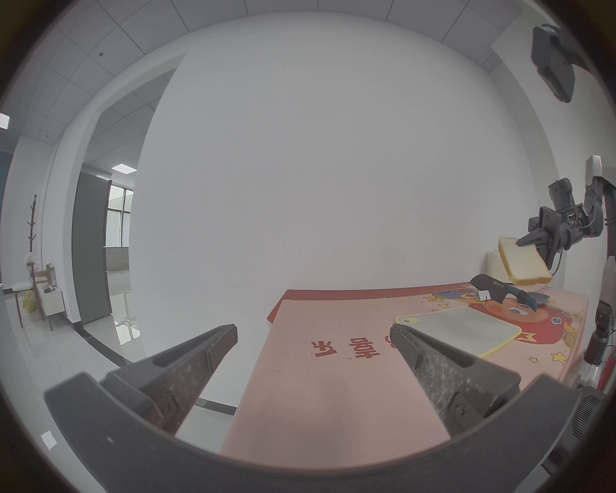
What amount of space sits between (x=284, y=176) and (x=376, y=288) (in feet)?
1.831

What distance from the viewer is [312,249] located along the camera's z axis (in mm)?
610

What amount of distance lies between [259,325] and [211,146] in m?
0.773

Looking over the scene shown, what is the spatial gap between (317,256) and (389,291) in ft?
0.932

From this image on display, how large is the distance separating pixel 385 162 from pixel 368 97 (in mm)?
361

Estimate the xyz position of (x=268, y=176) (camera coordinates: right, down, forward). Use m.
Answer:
(-0.153, -0.266, 0.601)

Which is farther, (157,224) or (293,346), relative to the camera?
(157,224)

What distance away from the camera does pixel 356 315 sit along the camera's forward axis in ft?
1.178

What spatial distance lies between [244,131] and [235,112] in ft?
0.415

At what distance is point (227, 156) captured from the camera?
0.591 m

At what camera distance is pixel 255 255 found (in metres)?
0.606

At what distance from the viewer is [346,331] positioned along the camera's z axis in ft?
0.963

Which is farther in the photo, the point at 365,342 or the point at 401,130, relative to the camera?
the point at 401,130

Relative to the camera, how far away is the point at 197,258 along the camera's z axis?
60.1cm

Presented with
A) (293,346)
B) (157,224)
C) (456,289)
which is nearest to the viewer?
(293,346)

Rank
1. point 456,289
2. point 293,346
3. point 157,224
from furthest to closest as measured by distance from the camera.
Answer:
point 157,224
point 456,289
point 293,346

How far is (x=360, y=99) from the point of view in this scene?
1.955 ft

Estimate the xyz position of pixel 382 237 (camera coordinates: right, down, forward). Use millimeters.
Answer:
(284, -32, 612)

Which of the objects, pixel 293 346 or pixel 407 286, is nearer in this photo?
pixel 293 346

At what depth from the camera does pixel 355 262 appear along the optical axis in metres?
0.612

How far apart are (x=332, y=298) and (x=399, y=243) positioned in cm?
36.1

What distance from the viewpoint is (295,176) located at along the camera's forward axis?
604mm

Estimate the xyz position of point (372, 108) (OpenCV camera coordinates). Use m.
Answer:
(0.294, -0.626, 0.598)
